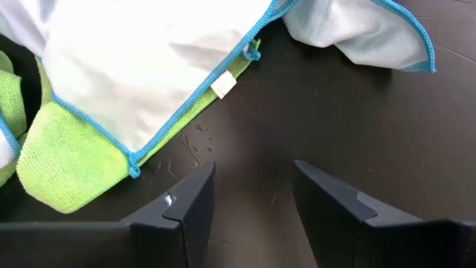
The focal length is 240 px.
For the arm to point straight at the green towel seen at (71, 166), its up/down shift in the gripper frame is 3.6 cm down.
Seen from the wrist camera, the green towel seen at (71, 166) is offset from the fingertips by 14.3 cm left.
